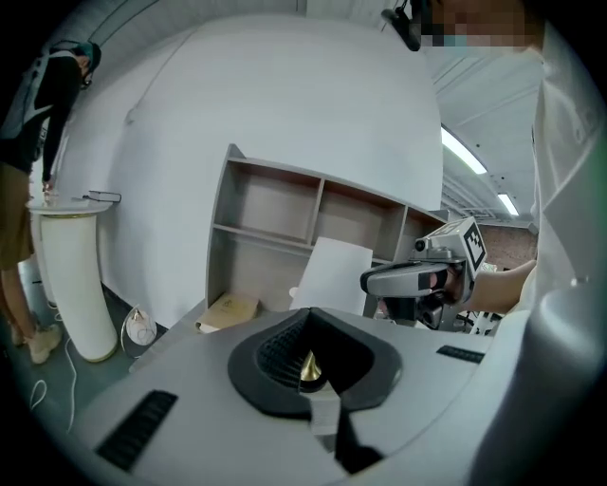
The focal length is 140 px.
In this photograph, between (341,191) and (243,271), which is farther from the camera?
(243,271)

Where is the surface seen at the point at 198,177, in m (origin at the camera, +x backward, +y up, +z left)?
(-0.511, 0.279, 0.465)

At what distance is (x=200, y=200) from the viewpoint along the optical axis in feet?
1.72

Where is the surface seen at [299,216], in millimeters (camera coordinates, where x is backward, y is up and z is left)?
(-562, 99, 23)

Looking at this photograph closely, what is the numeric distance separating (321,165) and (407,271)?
1.730 ft

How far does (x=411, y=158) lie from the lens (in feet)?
1.82

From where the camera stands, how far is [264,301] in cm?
59.6

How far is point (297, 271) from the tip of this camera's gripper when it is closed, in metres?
0.49

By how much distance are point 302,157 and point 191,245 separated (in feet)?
2.01

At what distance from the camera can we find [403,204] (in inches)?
17.56

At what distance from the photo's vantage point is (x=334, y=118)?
1.691ft

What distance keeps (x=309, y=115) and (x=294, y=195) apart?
14.94 inches

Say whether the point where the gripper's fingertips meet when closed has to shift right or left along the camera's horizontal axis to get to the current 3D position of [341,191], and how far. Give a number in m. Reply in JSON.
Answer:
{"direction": "right", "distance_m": 0.128}

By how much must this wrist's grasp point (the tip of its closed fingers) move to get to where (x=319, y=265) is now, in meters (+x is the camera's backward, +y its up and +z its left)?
(-0.141, 0.011, -0.017)

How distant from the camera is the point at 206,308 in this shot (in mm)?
437

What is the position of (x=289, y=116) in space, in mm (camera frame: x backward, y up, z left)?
(-505, 549, 67)

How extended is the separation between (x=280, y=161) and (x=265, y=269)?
0.45 metres

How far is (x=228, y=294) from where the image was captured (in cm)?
56.1

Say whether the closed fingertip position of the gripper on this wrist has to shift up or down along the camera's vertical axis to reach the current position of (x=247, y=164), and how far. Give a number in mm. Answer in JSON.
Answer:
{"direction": "up", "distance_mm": 305}

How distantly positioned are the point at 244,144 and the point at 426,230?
0.94 meters

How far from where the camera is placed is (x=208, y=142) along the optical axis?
49.7 centimetres

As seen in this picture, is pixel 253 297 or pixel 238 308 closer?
pixel 238 308

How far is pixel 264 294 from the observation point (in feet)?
1.95

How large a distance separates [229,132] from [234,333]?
2.463 feet

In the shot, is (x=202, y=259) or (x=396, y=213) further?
(x=202, y=259)
